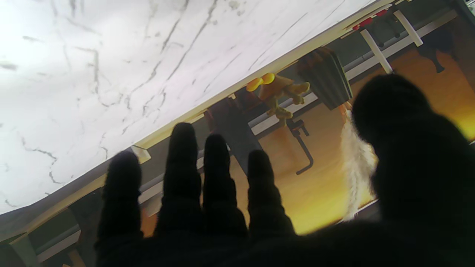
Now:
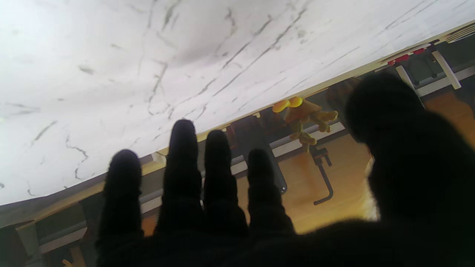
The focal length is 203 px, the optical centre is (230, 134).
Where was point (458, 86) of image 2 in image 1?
[420, 43]
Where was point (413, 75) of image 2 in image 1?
[378, 38]
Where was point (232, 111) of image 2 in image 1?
[197, 94]
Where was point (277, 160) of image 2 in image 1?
[257, 138]
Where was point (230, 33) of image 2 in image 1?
[152, 11]
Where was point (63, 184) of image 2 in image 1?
[43, 190]
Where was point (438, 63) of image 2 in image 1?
[400, 23]
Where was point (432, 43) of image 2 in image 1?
[393, 3]
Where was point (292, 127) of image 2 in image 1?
[268, 104]
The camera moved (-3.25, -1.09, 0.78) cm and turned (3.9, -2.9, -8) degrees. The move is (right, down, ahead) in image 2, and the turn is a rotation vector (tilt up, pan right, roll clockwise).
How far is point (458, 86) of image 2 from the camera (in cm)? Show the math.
Same point in image 1: (420, 43)
Lens distortion: too large to triangulate
Depth ≈ 60.3 cm
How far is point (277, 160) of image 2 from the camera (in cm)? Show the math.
Same point in image 1: (257, 138)
Lens distortion: small
Without the rotation = (257, 138) rotated by (-3.9, 2.9, 8) degrees = (266, 156)
Parallax in x = 266 - 277 = -11 px
Pixels from centre = 266 - 230 = 36 px
Depth = (focal length × move right - pixels from centre × move ahead) / parallax = (203 × (-3.25) - 36 × 0.78) / (-11) = (-659.75 - 28.08) / (-11) = -687.83 / (-11) = 62.5 cm
